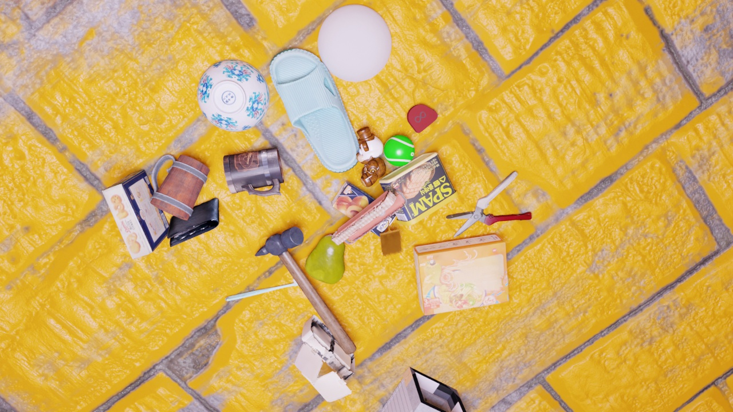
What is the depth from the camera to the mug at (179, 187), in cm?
105.9
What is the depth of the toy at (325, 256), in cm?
115.2
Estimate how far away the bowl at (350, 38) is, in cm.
104.4
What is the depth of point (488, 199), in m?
1.169
